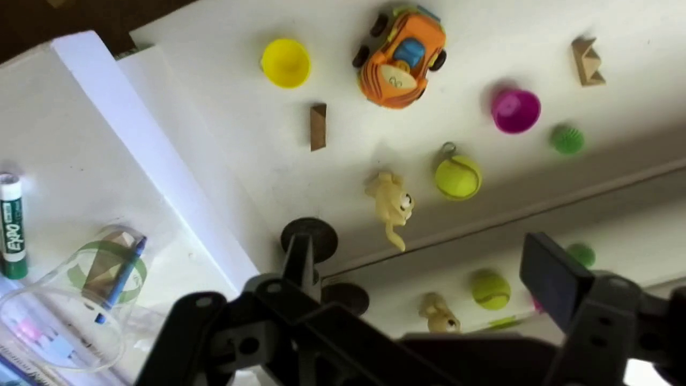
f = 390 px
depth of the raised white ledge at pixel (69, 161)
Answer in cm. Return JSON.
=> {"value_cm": 34.5}
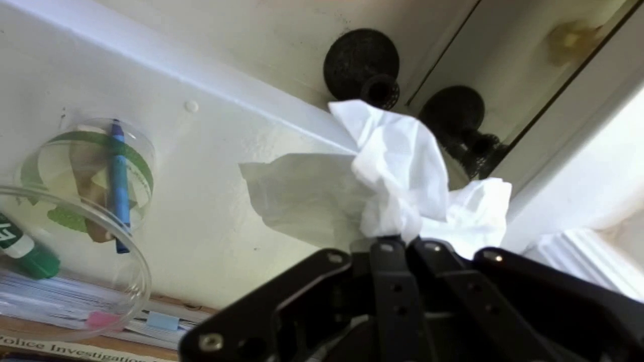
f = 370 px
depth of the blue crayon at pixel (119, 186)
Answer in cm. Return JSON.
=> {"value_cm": 21.7}
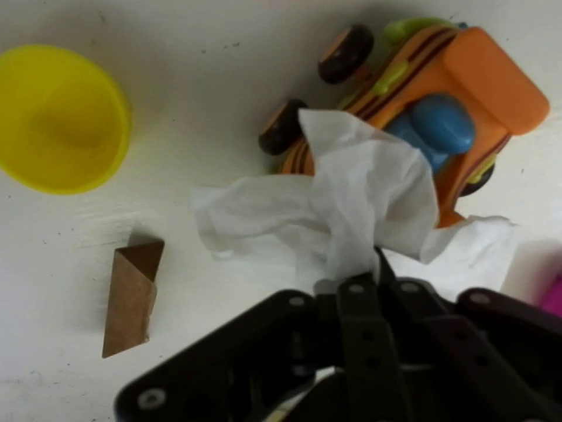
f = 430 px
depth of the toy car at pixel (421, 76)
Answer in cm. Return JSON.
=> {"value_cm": 16.8}
